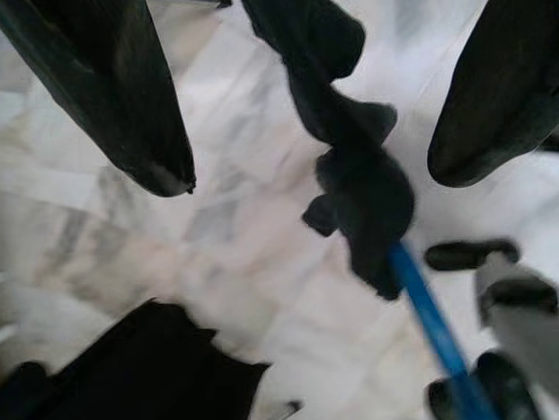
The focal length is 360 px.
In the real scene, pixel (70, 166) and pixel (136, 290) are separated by 15.9 inches, point to point.
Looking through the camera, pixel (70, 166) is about 40.7 inches away.
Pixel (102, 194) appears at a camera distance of 40.3 inches.
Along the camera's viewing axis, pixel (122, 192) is 39.7 inches out.
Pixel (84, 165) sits 40.2 inches from the camera.
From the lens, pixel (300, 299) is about 37.0 inches away.
